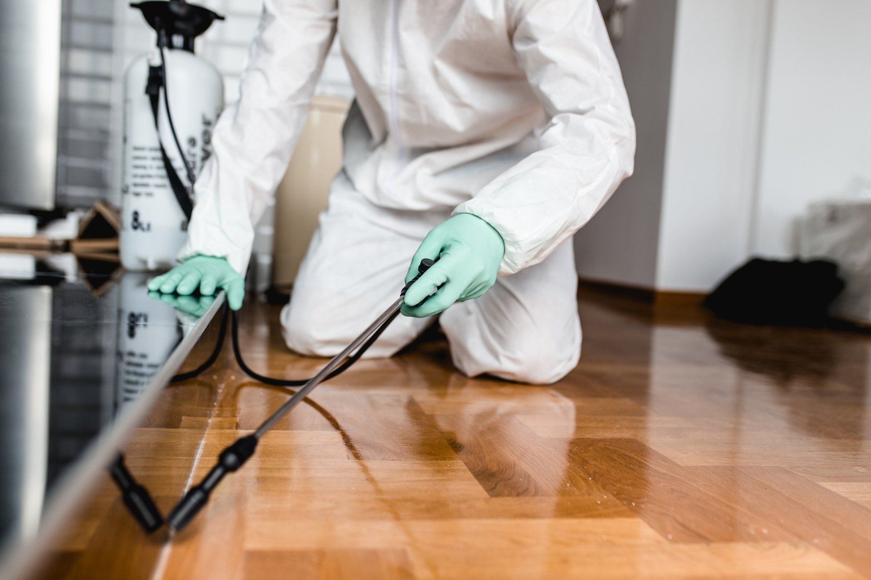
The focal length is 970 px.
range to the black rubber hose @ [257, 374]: 4 feet
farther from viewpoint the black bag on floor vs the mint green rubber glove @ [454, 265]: the black bag on floor
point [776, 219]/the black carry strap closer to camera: the black carry strap
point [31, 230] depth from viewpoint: 8 feet
